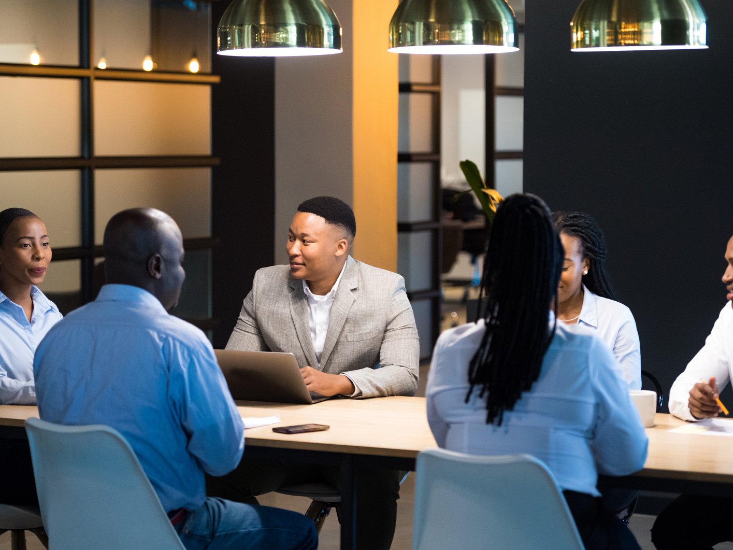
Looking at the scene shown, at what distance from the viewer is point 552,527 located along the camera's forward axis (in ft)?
13.2

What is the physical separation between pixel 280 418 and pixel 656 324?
3.37 m

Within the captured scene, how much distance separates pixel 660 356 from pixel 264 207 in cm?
450

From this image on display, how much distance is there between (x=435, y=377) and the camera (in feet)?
14.5

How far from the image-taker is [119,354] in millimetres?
4432

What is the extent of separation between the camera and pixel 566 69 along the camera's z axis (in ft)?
29.3

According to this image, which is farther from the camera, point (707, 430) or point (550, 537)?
point (707, 430)

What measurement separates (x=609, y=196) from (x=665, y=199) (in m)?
0.29

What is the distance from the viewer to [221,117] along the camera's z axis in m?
12.8

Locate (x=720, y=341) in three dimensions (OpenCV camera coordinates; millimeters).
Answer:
(1080, 204, 6262)

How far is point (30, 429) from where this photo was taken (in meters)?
4.57

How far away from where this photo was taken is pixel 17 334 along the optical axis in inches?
261

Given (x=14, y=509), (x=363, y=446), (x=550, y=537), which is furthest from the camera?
(x=14, y=509)

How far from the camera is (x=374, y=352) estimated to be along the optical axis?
6791 mm

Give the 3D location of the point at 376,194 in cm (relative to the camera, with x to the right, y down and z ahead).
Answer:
(7, -51, 1288)

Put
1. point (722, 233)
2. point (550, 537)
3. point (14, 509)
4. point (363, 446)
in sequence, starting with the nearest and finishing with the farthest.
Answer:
point (550, 537), point (363, 446), point (14, 509), point (722, 233)

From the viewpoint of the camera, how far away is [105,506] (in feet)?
14.7

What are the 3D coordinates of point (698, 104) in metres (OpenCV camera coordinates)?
(1.36, -0.70, 8.41)

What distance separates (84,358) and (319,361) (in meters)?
2.39

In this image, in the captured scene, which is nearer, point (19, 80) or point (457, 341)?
point (457, 341)

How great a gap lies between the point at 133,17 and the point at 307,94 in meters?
1.80

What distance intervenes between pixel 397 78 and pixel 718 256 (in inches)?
202

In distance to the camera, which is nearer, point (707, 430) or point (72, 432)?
point (72, 432)
